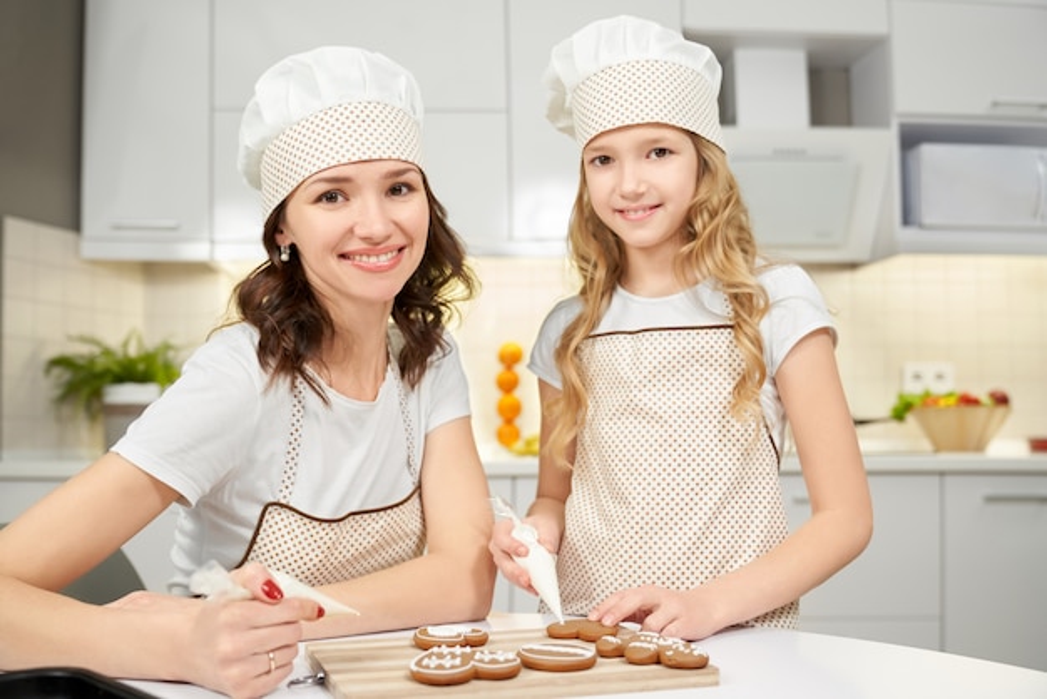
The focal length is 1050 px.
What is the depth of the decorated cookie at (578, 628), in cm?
101.2
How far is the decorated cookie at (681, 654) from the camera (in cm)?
88.0
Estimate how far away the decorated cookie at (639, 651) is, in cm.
90.0
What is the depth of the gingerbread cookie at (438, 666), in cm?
85.1
